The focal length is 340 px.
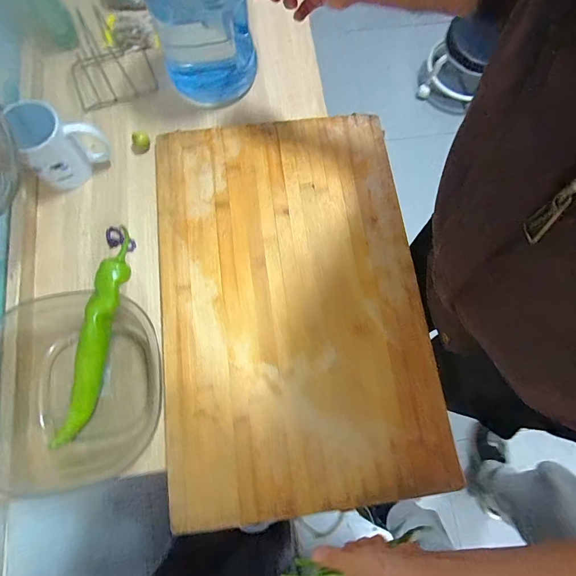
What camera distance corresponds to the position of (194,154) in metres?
0.530

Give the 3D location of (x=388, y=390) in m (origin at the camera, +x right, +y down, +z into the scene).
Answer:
(0.135, 0.138, 0.449)

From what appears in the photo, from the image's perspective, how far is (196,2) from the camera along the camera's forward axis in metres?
0.417

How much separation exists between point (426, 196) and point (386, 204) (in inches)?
46.61

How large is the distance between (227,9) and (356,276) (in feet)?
1.310

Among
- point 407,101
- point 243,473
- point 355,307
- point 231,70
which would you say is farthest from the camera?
point 407,101

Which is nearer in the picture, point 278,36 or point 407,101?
point 278,36

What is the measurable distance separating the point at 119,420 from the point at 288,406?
22.4cm

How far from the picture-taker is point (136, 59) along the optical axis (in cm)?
57.5

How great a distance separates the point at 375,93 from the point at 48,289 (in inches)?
56.02

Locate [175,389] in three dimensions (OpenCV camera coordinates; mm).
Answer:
(-148, 132, 439)

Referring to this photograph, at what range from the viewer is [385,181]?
522mm

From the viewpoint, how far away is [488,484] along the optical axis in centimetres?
93.2

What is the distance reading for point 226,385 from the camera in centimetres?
43.7

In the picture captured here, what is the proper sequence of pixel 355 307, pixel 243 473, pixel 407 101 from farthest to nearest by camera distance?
pixel 407 101, pixel 355 307, pixel 243 473

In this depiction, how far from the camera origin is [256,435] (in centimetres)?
42.8

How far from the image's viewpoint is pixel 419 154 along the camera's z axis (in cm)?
149.8

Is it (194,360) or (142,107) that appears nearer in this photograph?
(194,360)

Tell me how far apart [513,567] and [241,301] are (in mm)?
378

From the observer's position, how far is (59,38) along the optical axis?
1.854 ft

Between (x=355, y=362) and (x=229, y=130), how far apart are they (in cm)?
40.4

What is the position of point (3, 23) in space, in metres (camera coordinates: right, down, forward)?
(-0.441, -0.410, 0.519)

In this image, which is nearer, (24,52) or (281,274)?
(281,274)
